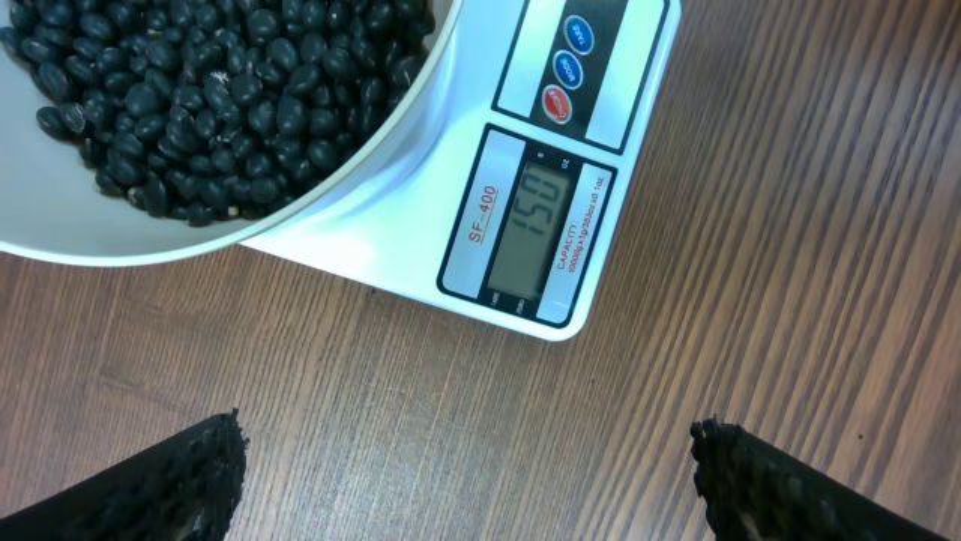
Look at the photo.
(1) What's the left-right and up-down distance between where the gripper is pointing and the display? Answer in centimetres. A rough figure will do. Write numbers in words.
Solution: Right two centimetres, then up one centimetre.
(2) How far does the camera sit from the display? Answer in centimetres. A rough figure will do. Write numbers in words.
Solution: Nineteen centimetres.
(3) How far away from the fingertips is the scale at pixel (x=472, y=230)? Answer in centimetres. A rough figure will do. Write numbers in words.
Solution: Eleven centimetres.
